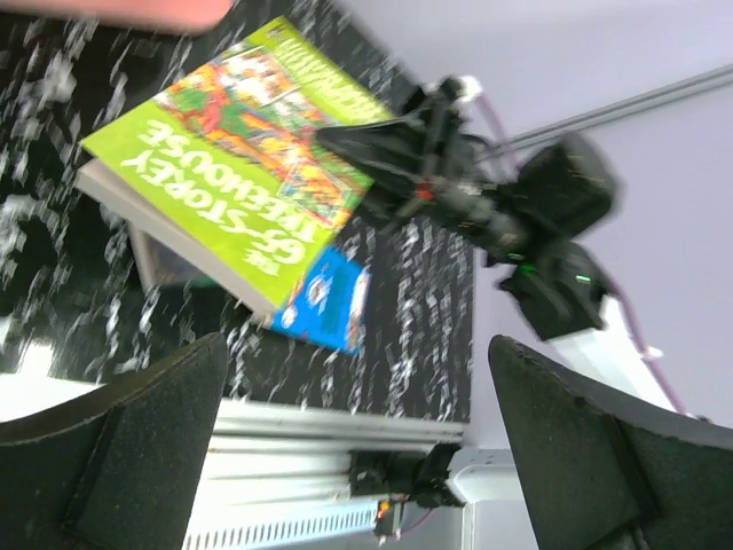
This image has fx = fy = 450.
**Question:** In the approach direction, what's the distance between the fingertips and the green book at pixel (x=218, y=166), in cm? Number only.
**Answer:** 13.9

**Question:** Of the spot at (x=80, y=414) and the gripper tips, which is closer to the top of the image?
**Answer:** the gripper tips

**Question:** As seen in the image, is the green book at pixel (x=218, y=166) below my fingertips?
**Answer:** no

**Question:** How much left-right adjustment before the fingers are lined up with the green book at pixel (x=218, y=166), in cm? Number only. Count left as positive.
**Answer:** 8.8

